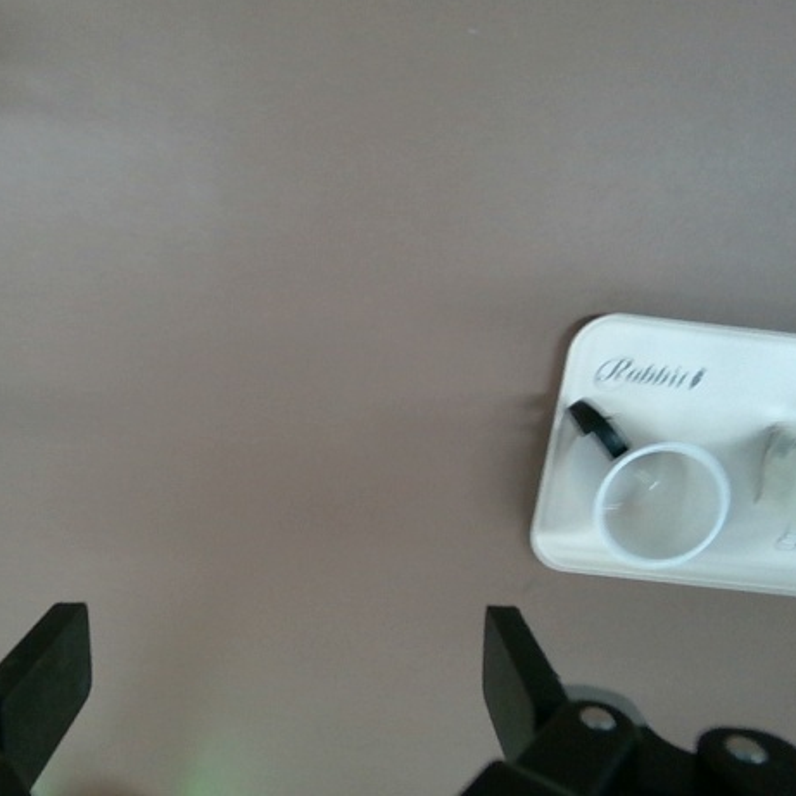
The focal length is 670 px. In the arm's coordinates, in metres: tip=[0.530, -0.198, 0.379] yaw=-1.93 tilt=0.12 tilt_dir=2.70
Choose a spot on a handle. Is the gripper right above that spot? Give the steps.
Handle: pixel (589, 420)
Spot straight below the gripper: (320, 366)
Offset right in the picture ≈ 0.205 m
Offset up in the picture ≈ -0.039 m
Picture right, in the arm's axes = (cos(yaw), sin(yaw)) = (cos(-1.93), sin(-1.93)) = (-0.352, -0.936)
Picture up, in the arm's axes = (-sin(yaw), cos(yaw)) = (0.936, -0.352)
Move = offset right * picture right + offset up * picture up = 0.205 * (-0.352, -0.936) + (-0.039) * (0.936, -0.352) = (-0.109, -0.178) m
Target = tip + move = (0.530, -0.198) + (-0.109, -0.178) = (0.421, -0.376) m
Length of the move = sqrt((-0.109)^2 + (-0.178)^2) = 0.209 m
Lined up (within 0.02 m)? 0.209 >= 0.02, so no
